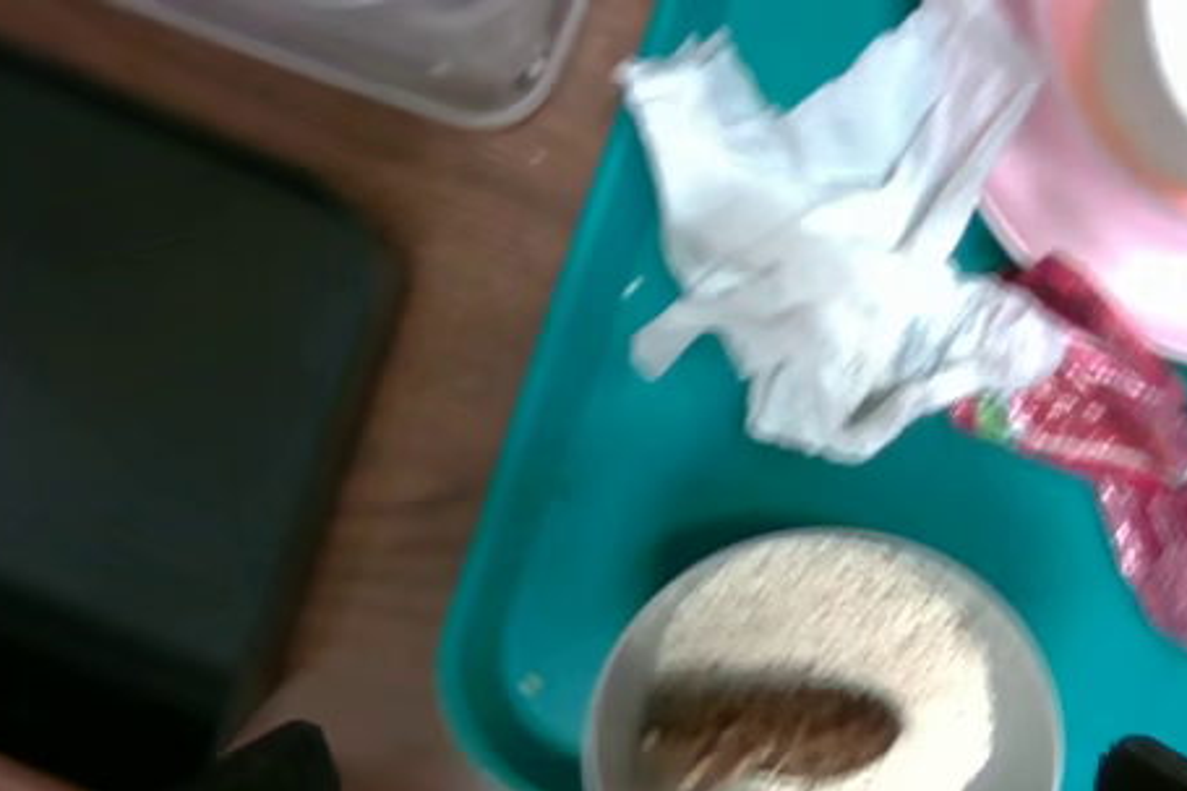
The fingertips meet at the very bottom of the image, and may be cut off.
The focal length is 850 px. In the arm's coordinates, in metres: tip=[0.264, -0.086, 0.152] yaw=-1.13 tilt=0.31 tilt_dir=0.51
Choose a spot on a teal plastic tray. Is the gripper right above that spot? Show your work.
Teal plastic tray: pixel (632, 484)
Going straight down, the gripper lands at: (728, 509)
Offset right in the picture ≈ -0.028 m
Offset up in the picture ≈ 0.008 m
Picture right, in the arm's axes = (cos(yaw), sin(yaw)) = (cos(-1.13), sin(-1.13)) = (0.427, -0.904)
Picture up, in the arm's axes = (-sin(yaw), cos(yaw)) = (0.904, 0.427)
Move = offset right * picture right + offset up * picture up = -0.028 * (0.427, -0.904) + 0.008 * (0.904, 0.427) = (-0.005, 0.029) m
New position = tip + move = (0.264, -0.086) + (-0.005, 0.029) = (0.259, -0.057) m
Distance to move = sqrt((-0.005)^2 + 0.029^2) = 0.029 m
Lined up (within 0.02 m)? 0.029 >= 0.02, so no
